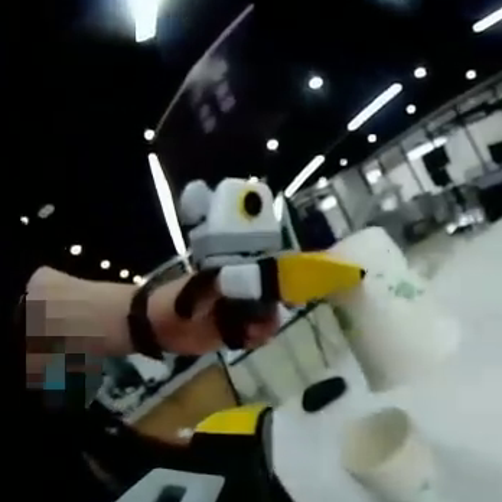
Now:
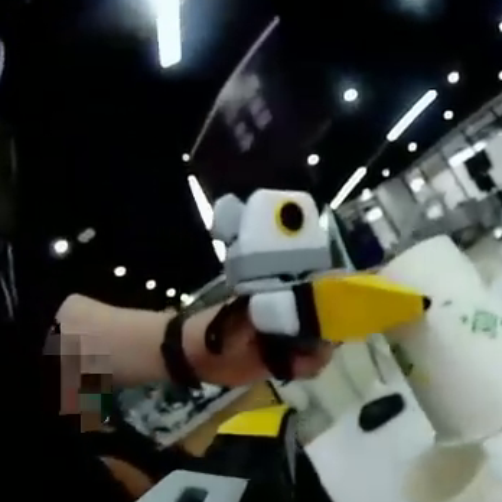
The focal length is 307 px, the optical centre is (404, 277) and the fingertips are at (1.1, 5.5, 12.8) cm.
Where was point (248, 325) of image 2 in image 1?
[214, 294]
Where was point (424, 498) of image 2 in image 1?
[359, 466]
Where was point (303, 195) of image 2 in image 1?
[262, 184]
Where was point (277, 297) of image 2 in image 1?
[244, 268]
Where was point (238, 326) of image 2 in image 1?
[204, 295]
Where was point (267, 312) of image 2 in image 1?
[235, 280]
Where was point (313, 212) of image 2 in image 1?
[270, 200]
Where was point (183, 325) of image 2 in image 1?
[149, 296]
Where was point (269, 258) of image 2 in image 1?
[232, 238]
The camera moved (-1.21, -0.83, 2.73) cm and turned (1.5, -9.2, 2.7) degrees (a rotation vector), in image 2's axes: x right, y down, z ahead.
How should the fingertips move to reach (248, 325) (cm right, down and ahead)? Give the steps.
Match in image 1: (214, 294)
Lens distortion: too large to triangulate
Depth by eye ≈ 17.8 cm
Right of the camera ≈ -10.0 cm
Down from the camera ≈ 3.1 cm
From the fingertips = (right, down, depth) − fingertips = (-10.0, 3.1, 17.8) − (1.1, 5.5, 12.8) = (-11.1, -2.4, 5.0) cm
If I closed now, would that point be between the fingertips? no
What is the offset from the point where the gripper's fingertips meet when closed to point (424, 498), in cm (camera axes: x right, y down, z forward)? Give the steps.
Match in image 1: (359, 466)
Lens distortion: too large to triangulate
Depth by eye ≈ 18.6 cm
Right of the camera ≈ 1.5 cm
Down from the camera ≈ 16.5 cm
From the fingertips = (right, down, depth) − fingertips = (1.5, 16.5, 18.6) − (1.1, 5.5, 12.8) = (0.4, 11.0, 5.8) cm
If I closed now, would that point be between the fingertips? no
